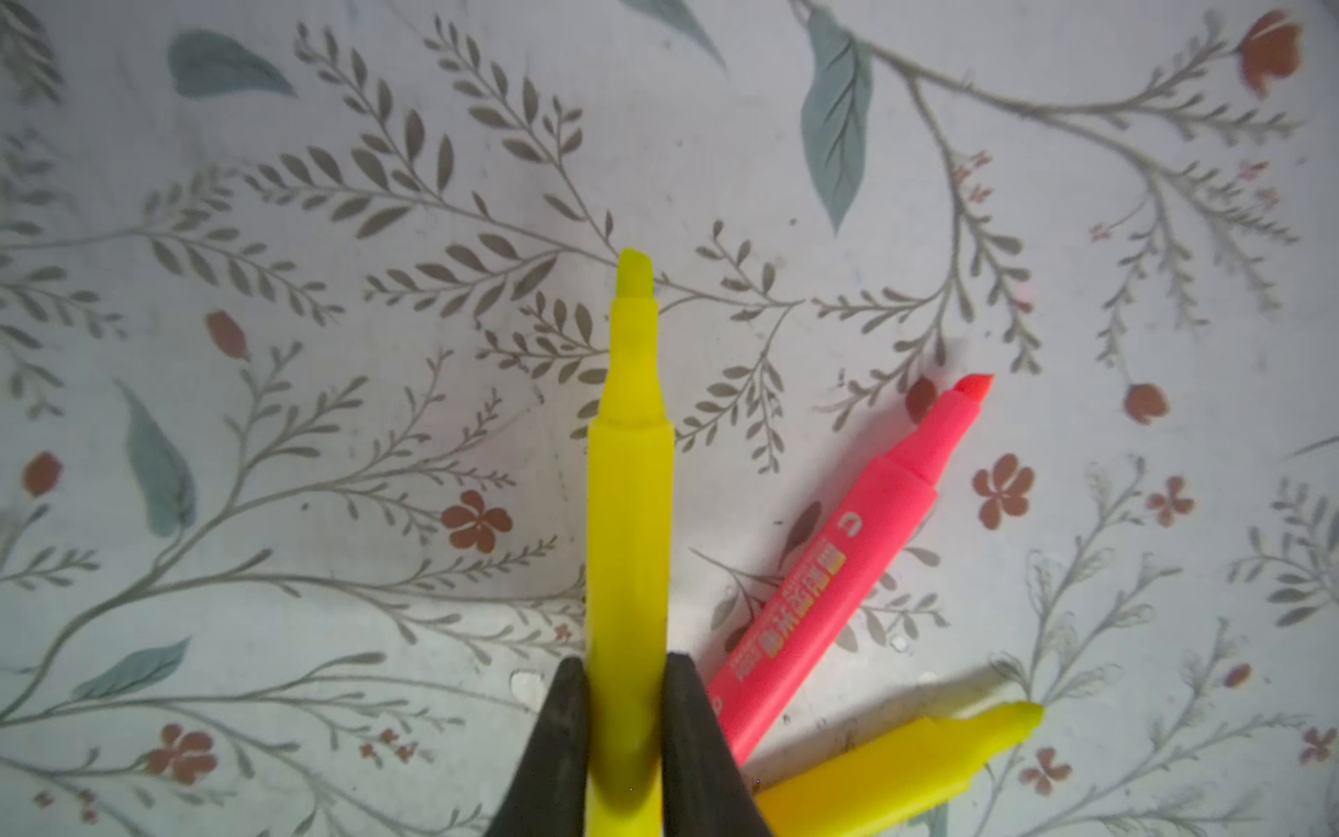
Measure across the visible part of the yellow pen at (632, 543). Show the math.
True span ≈ 1.4 cm
Edge pixels: (588, 542), (670, 544)
Span in pixels = √((670 − 588)² + (544 − 542)²) = 82 px
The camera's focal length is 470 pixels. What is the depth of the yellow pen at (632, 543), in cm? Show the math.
Depth = focal length × true span ÷ span in pixels = 470 × 1.4 ÷ 82 = 8.0 cm
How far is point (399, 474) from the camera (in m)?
0.106
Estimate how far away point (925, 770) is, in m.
0.113
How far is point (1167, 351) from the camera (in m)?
0.112
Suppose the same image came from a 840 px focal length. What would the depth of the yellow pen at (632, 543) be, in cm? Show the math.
Depth = focal length × true span ÷ span in pixels = 840 × 1.4 ÷ 82 = 14.3 cm
